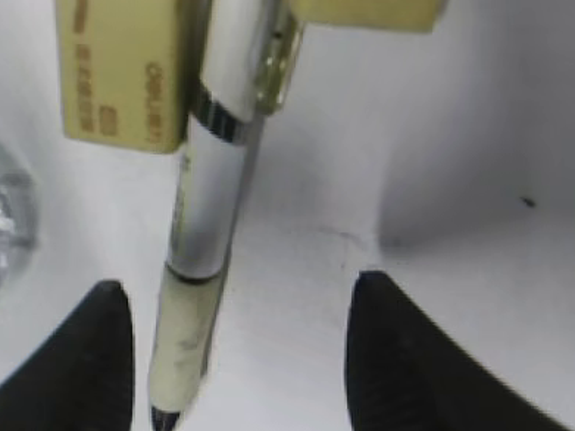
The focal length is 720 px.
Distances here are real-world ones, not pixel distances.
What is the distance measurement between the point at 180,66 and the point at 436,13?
0.041 meters

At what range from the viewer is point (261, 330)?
156 millimetres

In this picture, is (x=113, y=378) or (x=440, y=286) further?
(x=440, y=286)

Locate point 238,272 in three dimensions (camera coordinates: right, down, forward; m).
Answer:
(-0.010, 0.012, 0.149)

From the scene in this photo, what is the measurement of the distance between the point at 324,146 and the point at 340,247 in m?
0.022

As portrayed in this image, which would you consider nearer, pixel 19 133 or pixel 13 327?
pixel 19 133

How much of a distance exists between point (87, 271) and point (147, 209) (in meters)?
0.024

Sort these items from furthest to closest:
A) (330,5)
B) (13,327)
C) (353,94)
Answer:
(13,327) → (353,94) → (330,5)

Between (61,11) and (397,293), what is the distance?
0.069 meters

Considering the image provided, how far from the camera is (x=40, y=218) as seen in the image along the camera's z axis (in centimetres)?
15.1

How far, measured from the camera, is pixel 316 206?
0.137 metres

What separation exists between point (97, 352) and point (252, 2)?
0.057 metres

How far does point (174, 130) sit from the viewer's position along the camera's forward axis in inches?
4.83

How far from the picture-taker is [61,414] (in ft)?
0.259

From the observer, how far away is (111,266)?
6.06 inches

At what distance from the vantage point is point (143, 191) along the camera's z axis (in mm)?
142

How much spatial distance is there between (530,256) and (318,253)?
1.52 inches

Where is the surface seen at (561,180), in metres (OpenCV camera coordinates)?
(0.046, -0.006, 0.126)

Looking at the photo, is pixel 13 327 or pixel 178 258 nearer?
pixel 178 258

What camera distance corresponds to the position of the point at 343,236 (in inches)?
5.49

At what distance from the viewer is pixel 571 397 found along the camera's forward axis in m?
0.151

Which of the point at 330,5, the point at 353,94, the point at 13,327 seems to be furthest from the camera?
the point at 13,327

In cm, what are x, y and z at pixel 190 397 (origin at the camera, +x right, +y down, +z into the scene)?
(-2.2, 4.1, 16.3)
